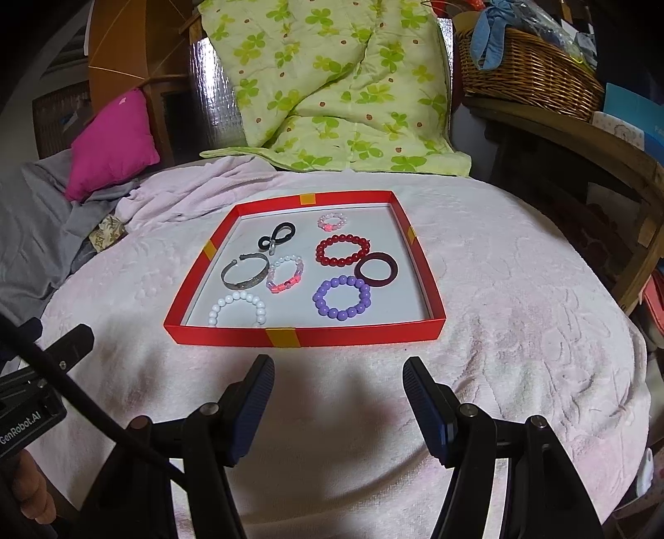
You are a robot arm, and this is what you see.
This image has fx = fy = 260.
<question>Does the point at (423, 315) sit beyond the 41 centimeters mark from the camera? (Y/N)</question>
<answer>N.</answer>
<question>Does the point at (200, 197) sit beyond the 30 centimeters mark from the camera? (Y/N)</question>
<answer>Y.</answer>
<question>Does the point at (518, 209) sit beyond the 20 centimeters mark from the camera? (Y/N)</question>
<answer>Y.</answer>
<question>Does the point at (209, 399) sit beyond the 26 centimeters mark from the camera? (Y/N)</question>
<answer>N.</answer>
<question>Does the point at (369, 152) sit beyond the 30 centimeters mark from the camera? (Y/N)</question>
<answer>Y.</answer>
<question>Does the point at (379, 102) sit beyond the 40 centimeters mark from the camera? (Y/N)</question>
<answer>Y.</answer>
